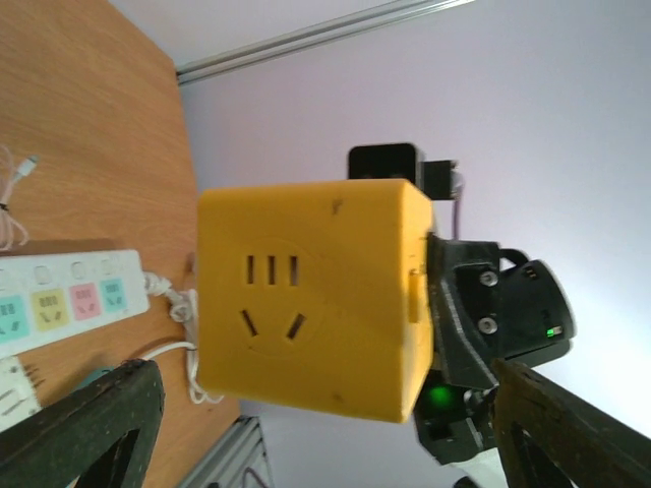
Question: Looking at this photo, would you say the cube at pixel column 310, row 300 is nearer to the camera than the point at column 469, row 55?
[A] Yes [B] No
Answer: [A] Yes

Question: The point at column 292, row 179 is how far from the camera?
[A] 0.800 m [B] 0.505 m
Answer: [A] 0.800 m

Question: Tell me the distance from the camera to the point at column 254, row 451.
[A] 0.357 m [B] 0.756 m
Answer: [B] 0.756 m

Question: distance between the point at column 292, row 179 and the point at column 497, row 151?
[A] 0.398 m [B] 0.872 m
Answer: [A] 0.398 m

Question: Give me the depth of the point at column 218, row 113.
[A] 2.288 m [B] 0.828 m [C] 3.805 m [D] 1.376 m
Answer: [B] 0.828 m

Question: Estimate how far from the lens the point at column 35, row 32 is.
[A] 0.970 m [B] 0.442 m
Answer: [B] 0.442 m

